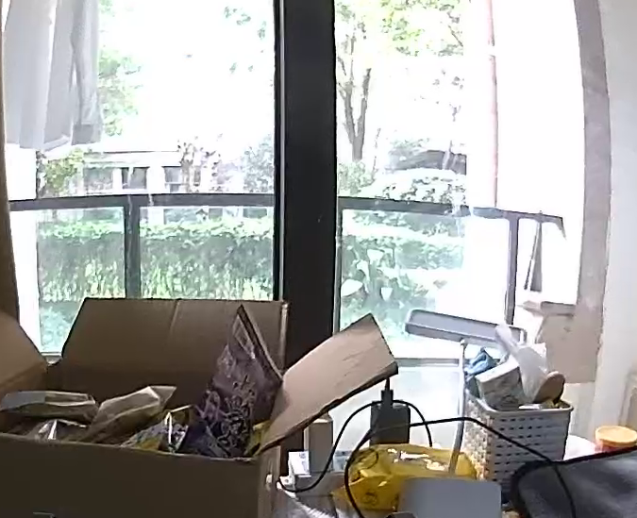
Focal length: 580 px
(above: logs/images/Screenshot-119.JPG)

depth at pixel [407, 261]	2.23 meters
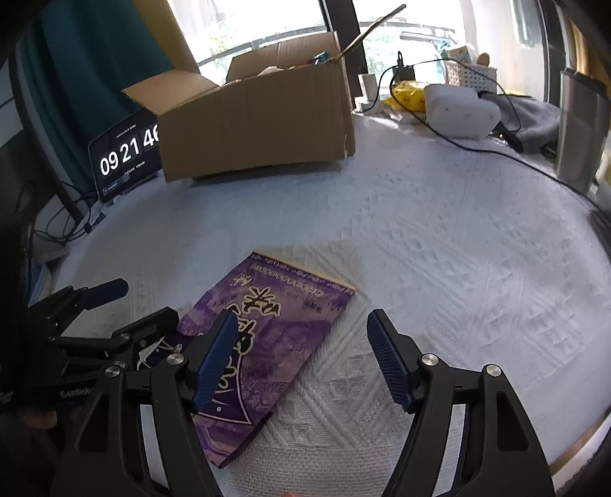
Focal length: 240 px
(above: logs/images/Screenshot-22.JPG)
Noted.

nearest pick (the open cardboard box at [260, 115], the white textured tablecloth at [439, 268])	the white textured tablecloth
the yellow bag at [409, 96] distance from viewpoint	0.29 meters
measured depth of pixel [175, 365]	0.07 meters
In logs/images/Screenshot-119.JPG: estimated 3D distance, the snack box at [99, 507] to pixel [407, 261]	1.94 meters
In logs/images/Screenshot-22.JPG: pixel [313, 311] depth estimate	0.14 meters
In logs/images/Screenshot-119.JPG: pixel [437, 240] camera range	2.22 meters
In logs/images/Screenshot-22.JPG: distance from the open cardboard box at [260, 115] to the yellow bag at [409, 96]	0.25 meters
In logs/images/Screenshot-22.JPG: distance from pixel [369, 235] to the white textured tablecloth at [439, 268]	0.06 meters
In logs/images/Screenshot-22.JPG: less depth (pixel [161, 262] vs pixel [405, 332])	pixel [405, 332]
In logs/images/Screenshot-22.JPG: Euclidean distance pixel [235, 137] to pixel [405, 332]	0.26 meters
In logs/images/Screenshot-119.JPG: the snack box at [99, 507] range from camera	0.36 meters
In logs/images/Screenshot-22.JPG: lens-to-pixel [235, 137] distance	0.25 meters
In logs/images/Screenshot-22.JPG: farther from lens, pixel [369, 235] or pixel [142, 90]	pixel [142, 90]
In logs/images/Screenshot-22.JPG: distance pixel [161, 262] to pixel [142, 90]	0.31 meters
